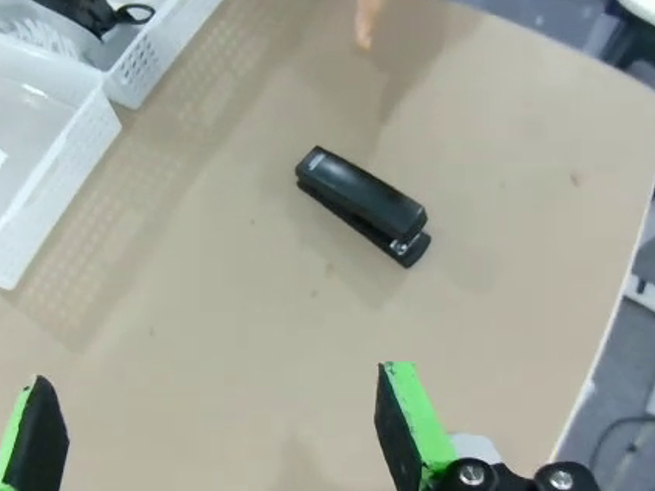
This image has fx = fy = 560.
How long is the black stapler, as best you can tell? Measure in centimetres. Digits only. 11.8
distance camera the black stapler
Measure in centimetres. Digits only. 40.4
